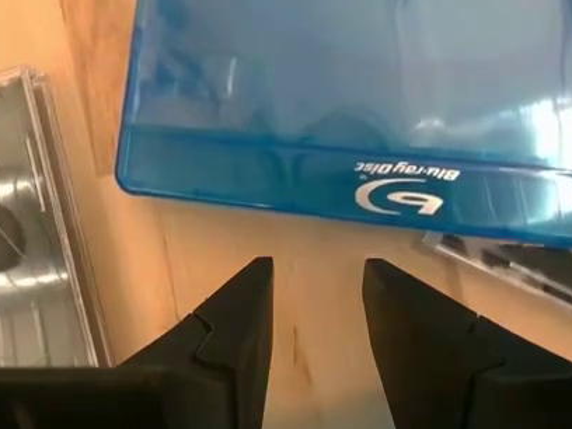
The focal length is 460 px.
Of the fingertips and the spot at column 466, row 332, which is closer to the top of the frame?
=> The fingertips.
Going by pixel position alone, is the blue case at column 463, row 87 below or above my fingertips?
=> Above.
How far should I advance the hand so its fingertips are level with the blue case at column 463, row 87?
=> 1.4 cm.
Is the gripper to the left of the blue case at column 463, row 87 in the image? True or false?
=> True.
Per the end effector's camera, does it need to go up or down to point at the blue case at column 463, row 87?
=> Up.
